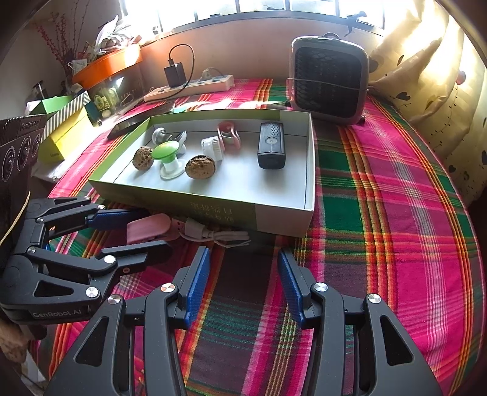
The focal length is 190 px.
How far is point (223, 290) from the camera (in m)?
0.12
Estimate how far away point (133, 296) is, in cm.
12.0
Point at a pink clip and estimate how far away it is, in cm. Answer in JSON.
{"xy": [227, 134], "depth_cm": 21.6}
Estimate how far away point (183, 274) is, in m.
0.09
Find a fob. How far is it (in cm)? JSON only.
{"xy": [271, 154], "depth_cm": 17.1}
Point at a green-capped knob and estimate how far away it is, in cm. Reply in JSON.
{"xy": [164, 151], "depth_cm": 17.9}
